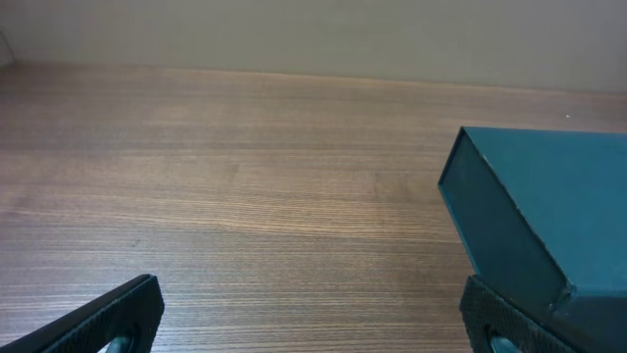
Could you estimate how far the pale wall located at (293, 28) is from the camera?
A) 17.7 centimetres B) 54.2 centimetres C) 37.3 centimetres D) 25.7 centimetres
B
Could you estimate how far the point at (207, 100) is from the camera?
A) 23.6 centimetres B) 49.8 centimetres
B
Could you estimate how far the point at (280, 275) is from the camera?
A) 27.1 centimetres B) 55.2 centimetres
A
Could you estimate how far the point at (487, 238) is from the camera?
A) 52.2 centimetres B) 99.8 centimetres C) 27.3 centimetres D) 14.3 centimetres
C
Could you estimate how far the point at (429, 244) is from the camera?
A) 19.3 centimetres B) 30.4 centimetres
B
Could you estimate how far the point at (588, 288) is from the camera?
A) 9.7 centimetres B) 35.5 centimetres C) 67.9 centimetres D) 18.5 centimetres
D
